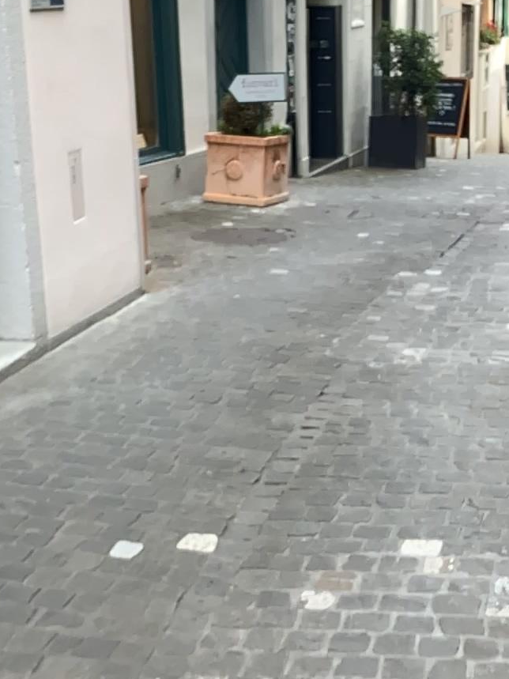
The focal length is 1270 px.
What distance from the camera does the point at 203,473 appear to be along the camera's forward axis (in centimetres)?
414

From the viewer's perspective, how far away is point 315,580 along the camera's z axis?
3.35 meters

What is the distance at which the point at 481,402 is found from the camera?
477cm

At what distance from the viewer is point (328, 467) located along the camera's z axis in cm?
417

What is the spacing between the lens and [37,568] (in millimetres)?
3443

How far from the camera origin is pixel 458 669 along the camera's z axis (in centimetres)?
283
